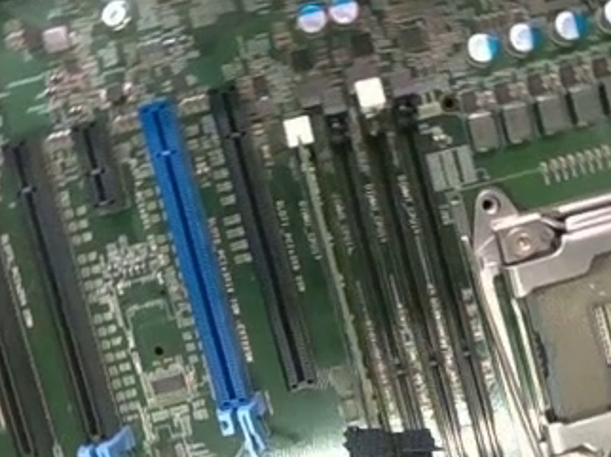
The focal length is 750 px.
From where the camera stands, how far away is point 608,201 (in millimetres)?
216

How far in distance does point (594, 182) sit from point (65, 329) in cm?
16.3

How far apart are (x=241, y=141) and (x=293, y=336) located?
0.192ft

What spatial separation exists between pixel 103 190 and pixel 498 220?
0.116 m

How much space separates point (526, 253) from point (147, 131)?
115 mm

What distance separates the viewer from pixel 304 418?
0.744 ft

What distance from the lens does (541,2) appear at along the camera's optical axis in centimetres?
21.9

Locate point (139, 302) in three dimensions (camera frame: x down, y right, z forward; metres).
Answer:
(0.022, -0.049, 0.228)

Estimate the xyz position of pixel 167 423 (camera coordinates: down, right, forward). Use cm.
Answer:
(5.9, -4.1, 22.9)

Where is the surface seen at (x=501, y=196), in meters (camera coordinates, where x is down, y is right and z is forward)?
(-0.010, 0.059, 0.220)

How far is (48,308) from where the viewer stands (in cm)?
22.7

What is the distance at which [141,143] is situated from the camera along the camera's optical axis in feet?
0.743

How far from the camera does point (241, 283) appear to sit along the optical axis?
22.6 cm

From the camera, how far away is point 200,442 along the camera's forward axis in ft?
0.751

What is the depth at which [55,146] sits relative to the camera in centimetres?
22.7

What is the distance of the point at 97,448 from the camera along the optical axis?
0.704 feet

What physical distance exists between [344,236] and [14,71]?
0.359 feet

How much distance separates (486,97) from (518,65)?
0.014m
